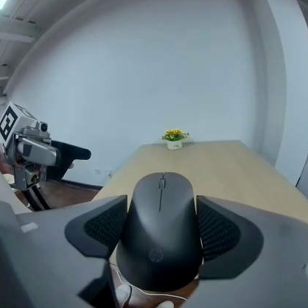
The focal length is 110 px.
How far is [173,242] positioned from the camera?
2.78 inches

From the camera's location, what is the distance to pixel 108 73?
0.923 metres

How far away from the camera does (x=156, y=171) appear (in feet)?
2.207

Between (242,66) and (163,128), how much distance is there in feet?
3.099

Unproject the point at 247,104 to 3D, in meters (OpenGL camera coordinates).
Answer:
(0.843, 0.433, -0.753)

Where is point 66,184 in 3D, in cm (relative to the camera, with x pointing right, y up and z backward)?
(-177.6, -62.7, -194.4)

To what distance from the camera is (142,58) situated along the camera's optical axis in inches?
31.55

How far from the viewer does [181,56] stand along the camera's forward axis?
72.4 centimetres

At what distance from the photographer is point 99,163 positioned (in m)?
1.442

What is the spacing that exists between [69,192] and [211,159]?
7.412ft

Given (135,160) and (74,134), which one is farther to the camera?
(74,134)

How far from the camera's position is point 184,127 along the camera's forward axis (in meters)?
0.991

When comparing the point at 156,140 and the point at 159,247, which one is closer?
the point at 159,247

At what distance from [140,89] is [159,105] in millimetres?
238

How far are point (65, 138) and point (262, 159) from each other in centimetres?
223.1

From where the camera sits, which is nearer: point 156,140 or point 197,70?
point 197,70

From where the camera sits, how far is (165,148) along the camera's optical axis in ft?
3.170
